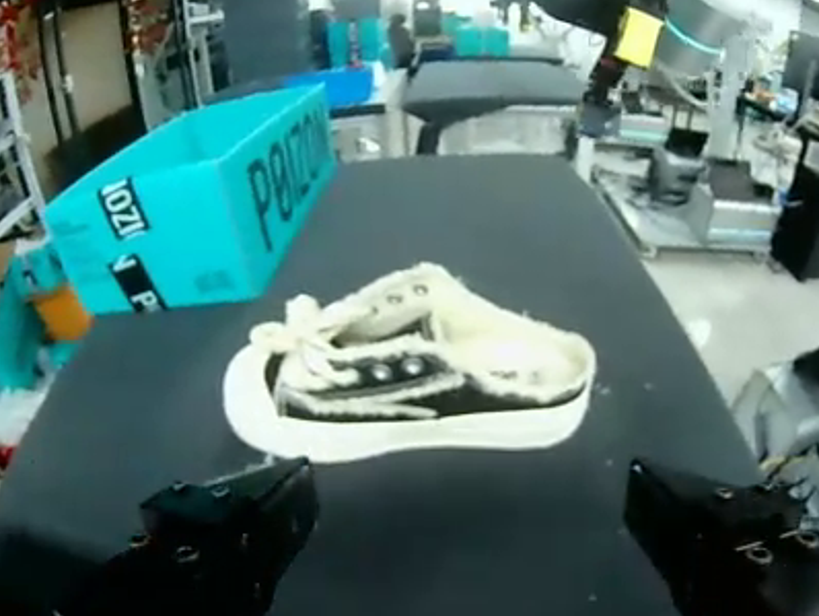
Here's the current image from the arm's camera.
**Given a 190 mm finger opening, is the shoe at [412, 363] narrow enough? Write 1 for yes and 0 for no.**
1

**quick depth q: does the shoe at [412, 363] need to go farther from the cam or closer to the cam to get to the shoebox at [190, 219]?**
farther

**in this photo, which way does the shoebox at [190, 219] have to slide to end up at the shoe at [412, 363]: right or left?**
right

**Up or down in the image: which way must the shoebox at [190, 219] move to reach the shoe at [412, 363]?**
down

